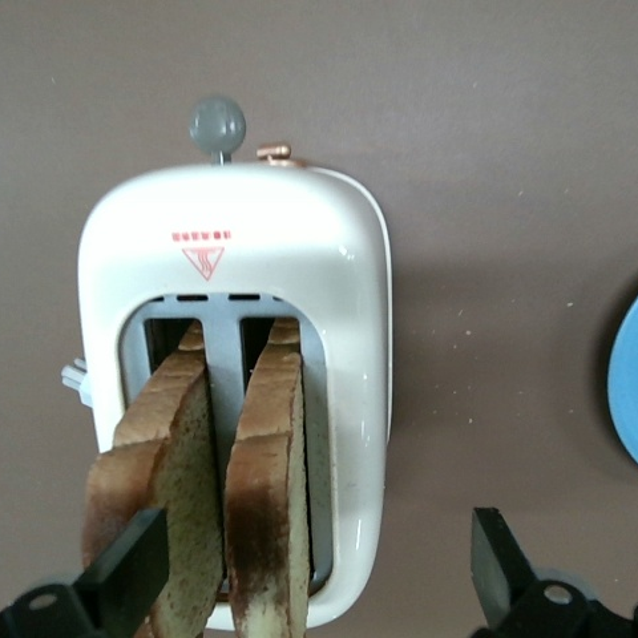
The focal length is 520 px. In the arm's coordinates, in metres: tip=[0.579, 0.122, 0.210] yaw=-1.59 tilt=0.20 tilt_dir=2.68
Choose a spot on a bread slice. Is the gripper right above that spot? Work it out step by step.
Bread slice: at (267, 561)
Where the gripper would land: (341, 435)
Gap right in the image: about -0.014 m
Gap up in the image: about -0.005 m
Image right, in the arm's axes = (cos(yaw), sin(yaw)) = (cos(-1.59), sin(-1.59)) = (-0.019, -1.000)
Image up, in the arm's axes = (-sin(yaw), cos(yaw)) = (1.000, -0.019)
Move = gap right * image right + gap up * image up = -0.014 * (-0.019, -1.000) + (-0.005) * (1.000, -0.019) = (-0.005, 0.014) m
New position = tip + move = (0.579, 0.122) + (-0.005, 0.014) = (0.574, 0.136) m
Length of the move = sqrt((-0.005)^2 + 0.014^2) = 0.015 m
Lined up (within 0.02 m)? 0.015 < 0.02, so yes
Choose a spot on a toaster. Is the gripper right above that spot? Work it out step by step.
Toaster: at (233, 246)
Where the gripper would land: (341, 435)
Gap right in the image: about -0.040 m
Gap up in the image: about 0.080 m
Image right, in the arm's axes = (cos(yaw), sin(yaw)) = (cos(-1.59), sin(-1.59)) = (-0.019, -1.000)
Image up, in the arm's axes = (-sin(yaw), cos(yaw)) = (1.000, -0.019)
Move = gap right * image right + gap up * image up = -0.040 * (-0.019, -1.000) + 0.080 * (1.000, -0.019) = (0.081, 0.038) m
New position = tip + move = (0.579, 0.122) + (0.081, 0.038) = (0.660, 0.160) m
Length of the move = sqrt(0.081^2 + 0.038^2) = 0.089 m
Lined up (within 0.02 m)? 0.089 >= 0.02, so no
